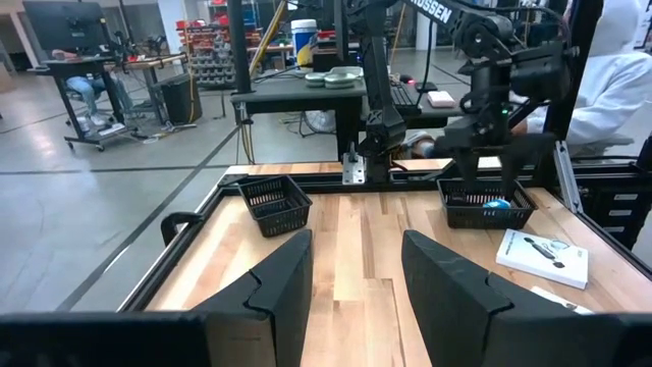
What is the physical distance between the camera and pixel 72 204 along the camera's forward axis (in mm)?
2251

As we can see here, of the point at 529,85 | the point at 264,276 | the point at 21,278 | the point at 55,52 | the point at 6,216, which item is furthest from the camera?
the point at 55,52

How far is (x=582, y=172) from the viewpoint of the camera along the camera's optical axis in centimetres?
66.5

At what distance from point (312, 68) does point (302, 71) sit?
39mm

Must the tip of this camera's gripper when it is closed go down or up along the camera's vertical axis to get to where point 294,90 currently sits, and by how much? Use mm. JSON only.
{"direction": "up", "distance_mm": 301}

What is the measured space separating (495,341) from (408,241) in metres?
0.044

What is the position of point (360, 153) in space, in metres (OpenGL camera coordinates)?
(0.065, 0.071, -0.690)

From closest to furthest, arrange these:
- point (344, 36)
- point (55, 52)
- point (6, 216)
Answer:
point (344, 36), point (6, 216), point (55, 52)

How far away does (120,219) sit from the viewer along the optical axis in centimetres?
204.6

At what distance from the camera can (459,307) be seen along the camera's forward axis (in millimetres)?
69

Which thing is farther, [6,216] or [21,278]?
[6,216]

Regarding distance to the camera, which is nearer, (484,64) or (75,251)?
(484,64)

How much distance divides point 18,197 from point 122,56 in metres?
1.580

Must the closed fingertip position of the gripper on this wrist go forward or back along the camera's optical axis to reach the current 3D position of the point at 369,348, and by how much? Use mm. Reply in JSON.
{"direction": "forward", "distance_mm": 254}

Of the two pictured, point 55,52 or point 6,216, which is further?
point 55,52

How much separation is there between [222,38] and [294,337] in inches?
165.07

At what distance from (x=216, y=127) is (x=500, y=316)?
3.796 m

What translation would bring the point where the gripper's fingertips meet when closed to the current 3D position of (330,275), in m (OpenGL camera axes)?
(-0.008, -0.107, -0.363)

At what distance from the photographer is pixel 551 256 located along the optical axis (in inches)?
18.53

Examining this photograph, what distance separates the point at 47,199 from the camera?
233.0 cm

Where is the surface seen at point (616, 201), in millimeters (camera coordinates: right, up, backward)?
(574, -28, -651)

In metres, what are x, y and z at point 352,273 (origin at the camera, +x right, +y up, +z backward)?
(0.034, -0.124, -0.474)

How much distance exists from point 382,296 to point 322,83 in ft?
2.306

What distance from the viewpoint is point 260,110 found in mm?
952

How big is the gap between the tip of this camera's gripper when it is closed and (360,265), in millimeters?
393

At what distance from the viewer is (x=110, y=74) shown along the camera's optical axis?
3.140 meters

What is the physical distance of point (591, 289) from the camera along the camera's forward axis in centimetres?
41.9
